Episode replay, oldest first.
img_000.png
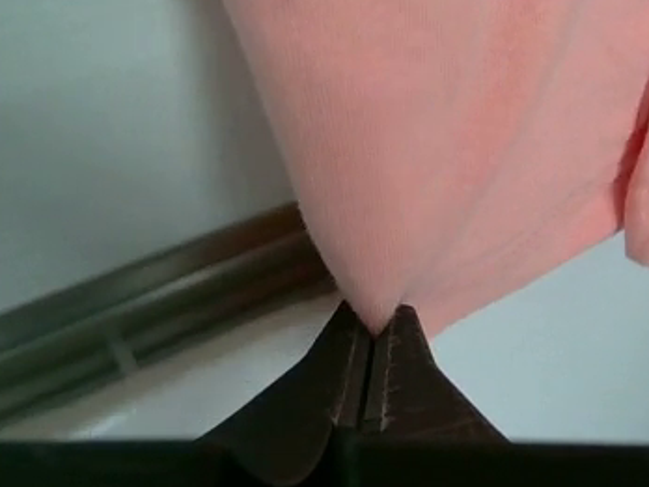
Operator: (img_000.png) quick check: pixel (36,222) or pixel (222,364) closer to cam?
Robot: pixel (36,222)
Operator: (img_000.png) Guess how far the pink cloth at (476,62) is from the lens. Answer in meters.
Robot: 0.141 m
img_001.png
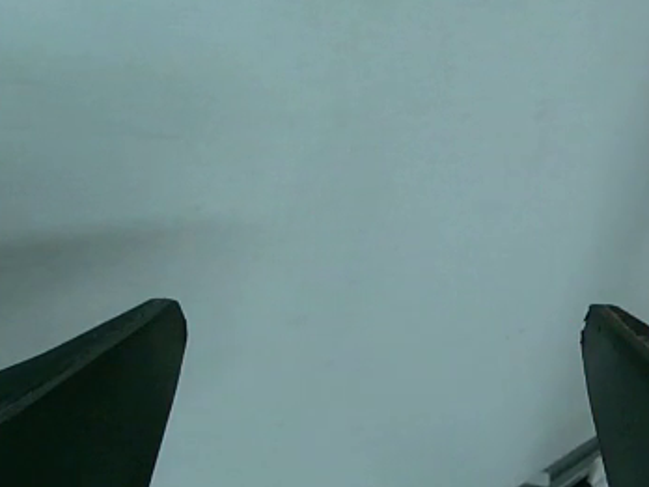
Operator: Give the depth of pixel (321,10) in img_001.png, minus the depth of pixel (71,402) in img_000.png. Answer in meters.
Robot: 0.093 m
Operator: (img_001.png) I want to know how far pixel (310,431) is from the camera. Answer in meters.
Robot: 0.345 m
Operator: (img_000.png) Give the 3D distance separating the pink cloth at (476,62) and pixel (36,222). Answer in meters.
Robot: 0.085 m
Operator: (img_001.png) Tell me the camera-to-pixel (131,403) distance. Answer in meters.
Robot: 0.129 m
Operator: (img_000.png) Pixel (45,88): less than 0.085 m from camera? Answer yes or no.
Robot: no
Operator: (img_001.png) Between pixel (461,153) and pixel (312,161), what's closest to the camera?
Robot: pixel (312,161)
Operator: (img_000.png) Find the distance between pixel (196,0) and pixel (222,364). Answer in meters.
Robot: 0.089 m
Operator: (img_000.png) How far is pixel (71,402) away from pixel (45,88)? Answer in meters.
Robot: 0.075 m
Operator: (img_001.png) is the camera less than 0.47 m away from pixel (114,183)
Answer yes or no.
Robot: yes
